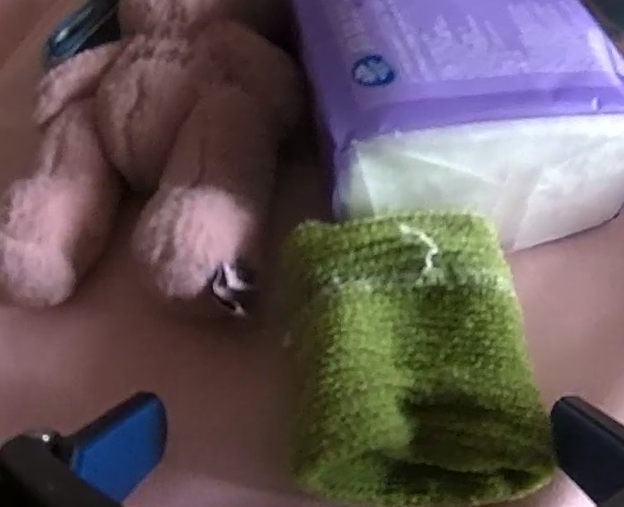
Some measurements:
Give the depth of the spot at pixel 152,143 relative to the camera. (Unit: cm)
18.7
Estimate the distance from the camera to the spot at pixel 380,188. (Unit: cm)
15.9
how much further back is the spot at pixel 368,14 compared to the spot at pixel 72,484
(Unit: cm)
8.7
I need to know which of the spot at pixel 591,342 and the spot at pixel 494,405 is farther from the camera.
spot at pixel 591,342
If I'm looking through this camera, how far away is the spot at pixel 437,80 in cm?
15.0
